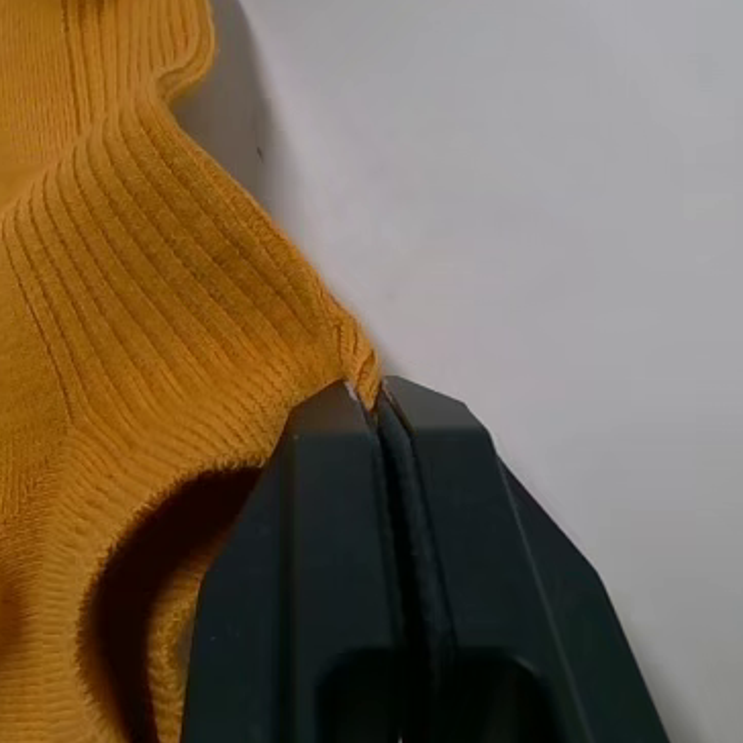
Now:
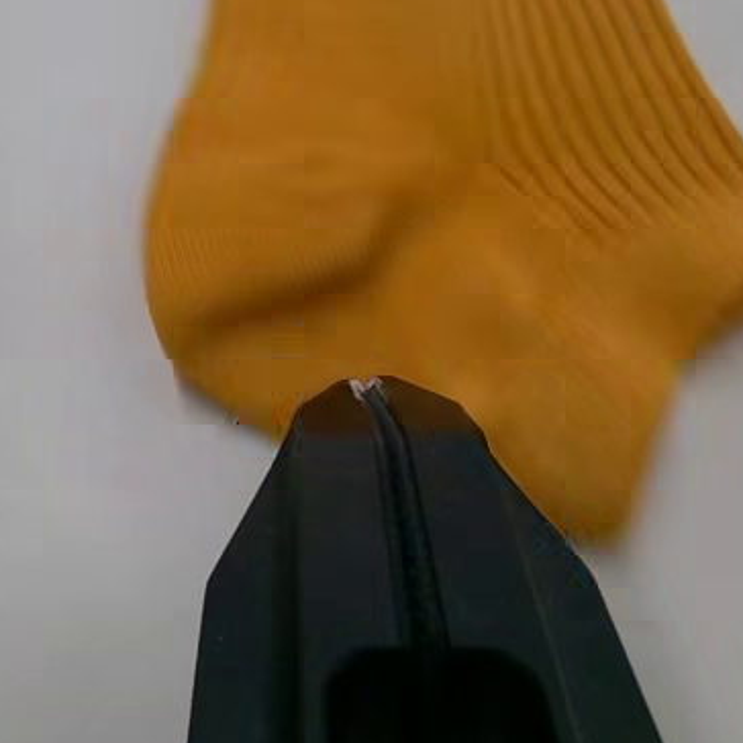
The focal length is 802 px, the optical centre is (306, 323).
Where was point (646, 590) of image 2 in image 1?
out of view
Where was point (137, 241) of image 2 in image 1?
out of view
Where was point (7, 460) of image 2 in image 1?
out of view
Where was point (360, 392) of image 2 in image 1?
on the gripper
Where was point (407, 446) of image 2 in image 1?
on the gripper
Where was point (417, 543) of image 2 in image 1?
on the gripper
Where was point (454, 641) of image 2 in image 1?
on the gripper
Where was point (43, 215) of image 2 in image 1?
out of view
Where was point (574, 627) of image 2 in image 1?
on the gripper
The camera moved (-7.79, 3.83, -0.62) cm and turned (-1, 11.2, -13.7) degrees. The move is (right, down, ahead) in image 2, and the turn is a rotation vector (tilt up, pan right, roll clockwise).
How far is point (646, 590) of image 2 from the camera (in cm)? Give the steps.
In image 1: out of view, so can't triangulate
Estimated depth ~ 9.3 cm
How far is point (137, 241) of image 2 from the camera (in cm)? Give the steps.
In image 1: out of view, so can't triangulate
Estimated depth ~ 11.2 cm
